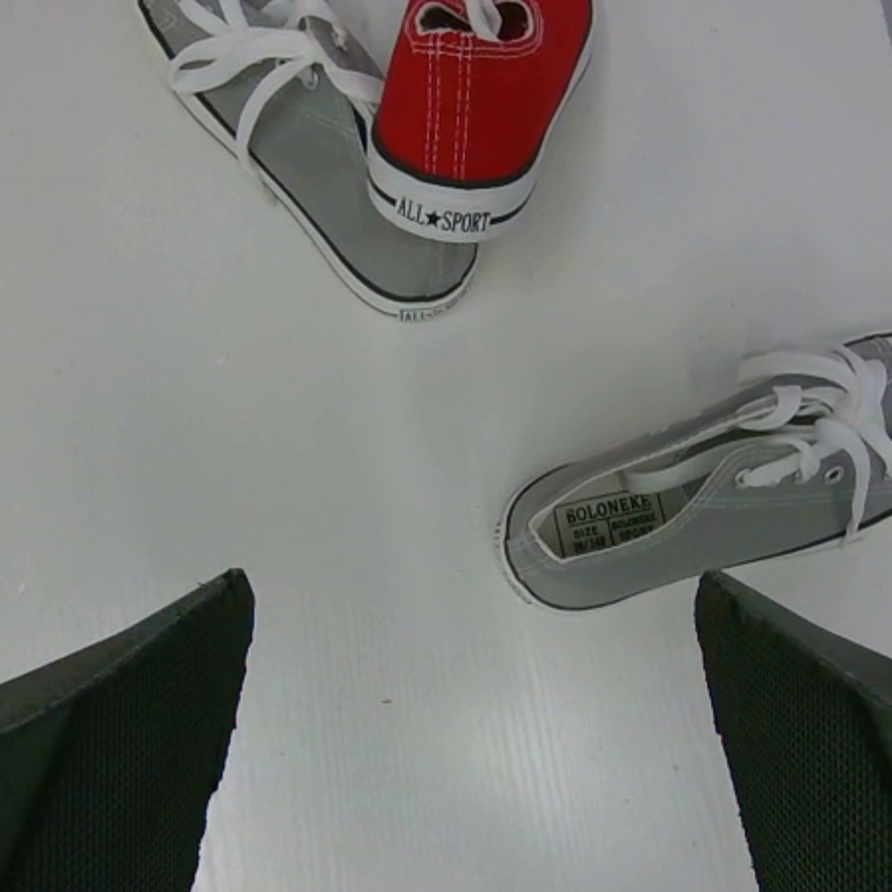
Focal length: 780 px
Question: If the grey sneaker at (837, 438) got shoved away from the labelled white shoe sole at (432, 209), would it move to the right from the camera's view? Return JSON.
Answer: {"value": "yes"}

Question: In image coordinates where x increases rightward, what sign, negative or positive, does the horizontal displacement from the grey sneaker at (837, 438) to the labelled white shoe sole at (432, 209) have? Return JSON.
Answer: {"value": "negative"}

